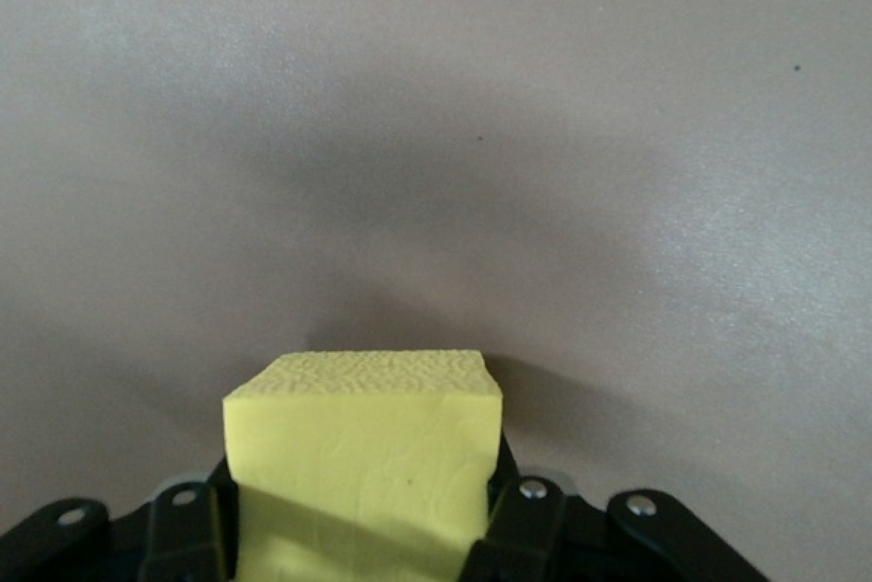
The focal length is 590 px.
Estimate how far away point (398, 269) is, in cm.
19.1
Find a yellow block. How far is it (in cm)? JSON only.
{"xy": [360, 453], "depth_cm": 12.1}
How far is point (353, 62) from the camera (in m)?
0.19
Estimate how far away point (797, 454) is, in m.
0.16
